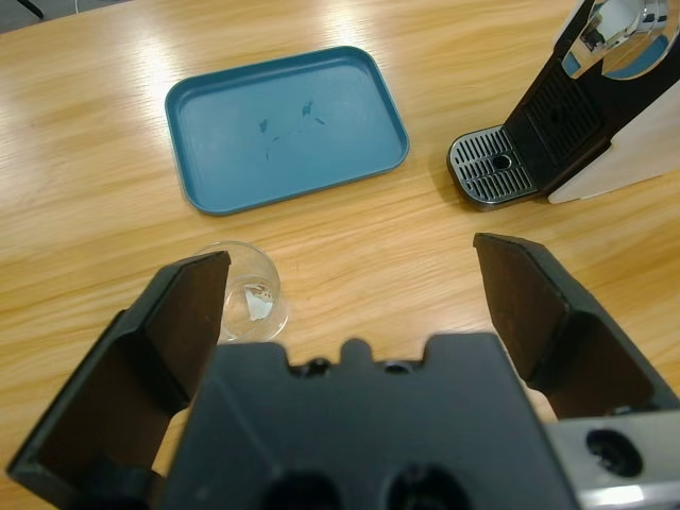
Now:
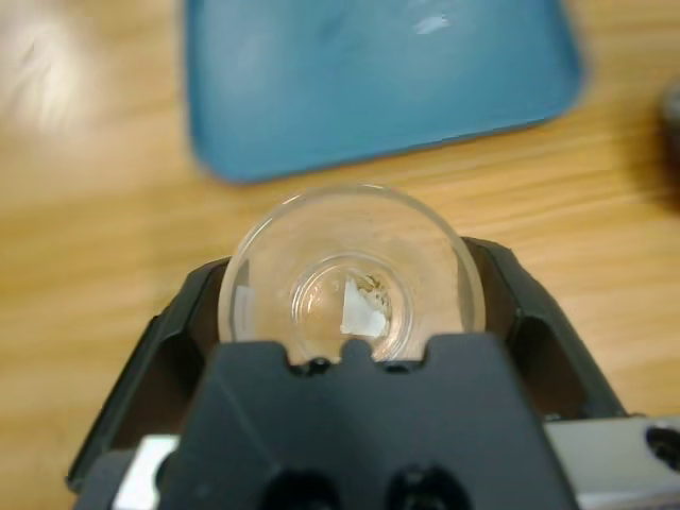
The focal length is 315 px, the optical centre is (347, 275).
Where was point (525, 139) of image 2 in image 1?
[381, 180]
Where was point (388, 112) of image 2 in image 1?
[303, 170]
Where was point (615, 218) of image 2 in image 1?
[432, 217]
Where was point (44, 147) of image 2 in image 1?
[80, 204]
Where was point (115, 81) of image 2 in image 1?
[128, 160]
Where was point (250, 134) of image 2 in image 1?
[222, 188]
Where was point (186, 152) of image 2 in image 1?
[182, 201]
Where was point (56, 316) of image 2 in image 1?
[103, 309]
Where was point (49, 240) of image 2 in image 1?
[92, 263]
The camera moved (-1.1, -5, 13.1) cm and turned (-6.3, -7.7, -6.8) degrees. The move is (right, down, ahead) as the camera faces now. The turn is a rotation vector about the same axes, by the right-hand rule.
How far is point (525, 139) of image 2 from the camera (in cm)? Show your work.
Match in image 1: (381, 180)
Lens distortion: small
Corrected for the turn = (381, 180) rotated by (6.3, 7.7, 6.8) degrees = (441, 145)
Disparity in x = 441 - 525 = -84 px
Pixels from centre = 441 - 347 = 94 px
Depth = (focal length · move right - pixels from centre · move ahead) / disparity = (315 · (-1.1) - 94 · 13.1) / (-84) = (-346.5 - 1231.4) / (-84) = -1577.9 / (-84) = 18.8 cm
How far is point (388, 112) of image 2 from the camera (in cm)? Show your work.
Match in image 1: (303, 170)
Lens distortion: small
Corrected for the turn = (303, 170) rotated by (6.3, 7.7, 6.8) degrees = (360, 129)
Disparity in x = 360 - 388 = -28 px
Pixels from centre = 360 - 347 = 13 px
Depth = (focal length · move right - pixels from centre · move ahead) / disparity = (315 · (-1.1) - 13 · 13.1) / (-28) = (-346.5 - 170.3) / (-28) = -516.8 / (-28) = 18.5 cm
